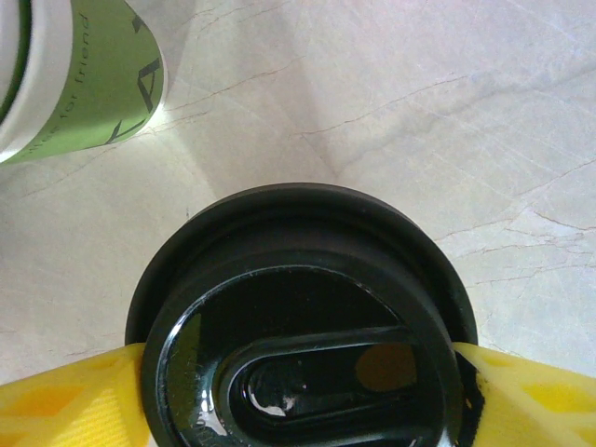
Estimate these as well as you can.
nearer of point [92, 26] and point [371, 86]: point [92, 26]
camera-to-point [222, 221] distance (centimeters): 8.5
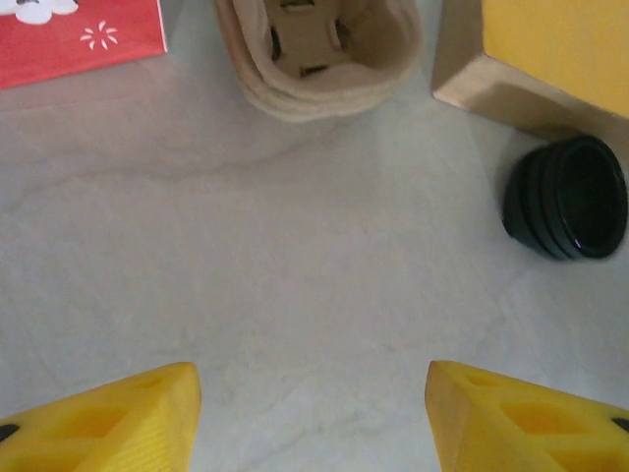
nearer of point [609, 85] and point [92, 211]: point [92, 211]
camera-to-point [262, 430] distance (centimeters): 23.7
